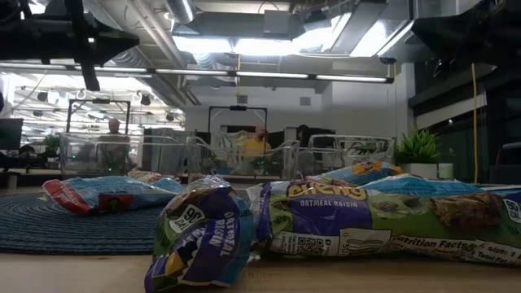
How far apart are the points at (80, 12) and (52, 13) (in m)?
0.07
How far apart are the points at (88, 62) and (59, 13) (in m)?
0.08
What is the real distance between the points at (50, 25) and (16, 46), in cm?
5.3
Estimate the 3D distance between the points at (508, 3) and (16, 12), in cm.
67.3
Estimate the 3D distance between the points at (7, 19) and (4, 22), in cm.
0.9
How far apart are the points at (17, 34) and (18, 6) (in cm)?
6.3
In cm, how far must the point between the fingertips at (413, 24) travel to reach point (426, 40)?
3.2
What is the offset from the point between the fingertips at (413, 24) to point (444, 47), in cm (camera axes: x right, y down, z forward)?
4.5, 3.9, -0.5
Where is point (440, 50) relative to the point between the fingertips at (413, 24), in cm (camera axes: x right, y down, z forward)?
4.1, 4.3, -0.4
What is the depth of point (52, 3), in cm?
42.8
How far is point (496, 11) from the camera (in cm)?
31.9
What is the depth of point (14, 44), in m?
0.37
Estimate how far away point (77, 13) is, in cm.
37.5
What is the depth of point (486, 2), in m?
0.41
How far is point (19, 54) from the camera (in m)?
0.39
